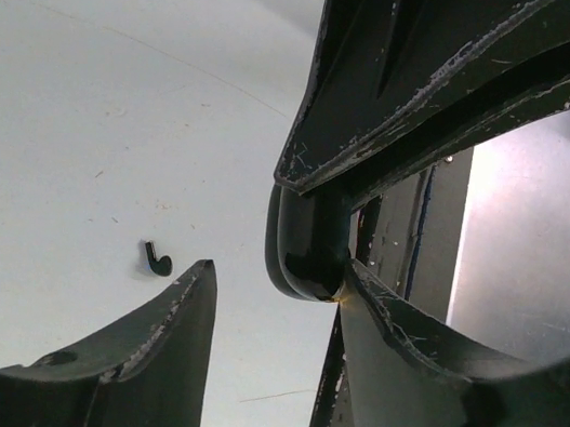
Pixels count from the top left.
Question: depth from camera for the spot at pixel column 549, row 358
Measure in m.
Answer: It's roughly 0.584 m from the lens.

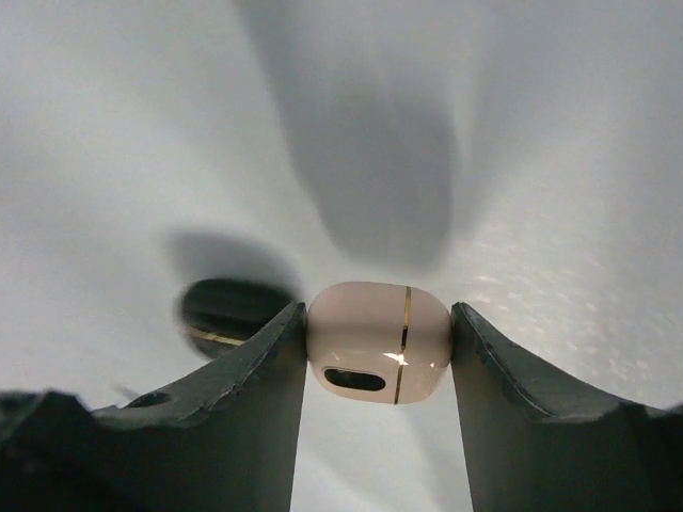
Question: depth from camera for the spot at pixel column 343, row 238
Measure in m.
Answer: It's roughly 0.165 m from the lens.

